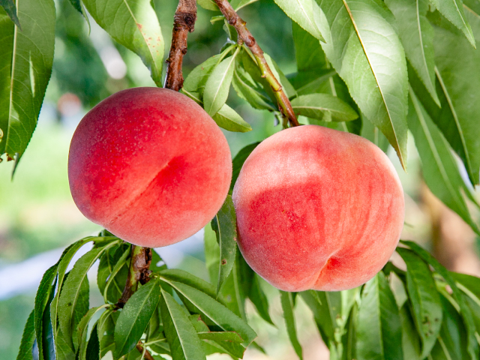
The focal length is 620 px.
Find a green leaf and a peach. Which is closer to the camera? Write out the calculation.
Green leaf: at (423, 299), depth ≈ 36.7 cm
Peach: at (318, 209), depth ≈ 26.7 cm
Comparison: 26.7 < 36.7
Answer: peach
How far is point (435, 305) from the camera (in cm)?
36.6
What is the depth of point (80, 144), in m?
0.247
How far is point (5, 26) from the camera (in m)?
0.274
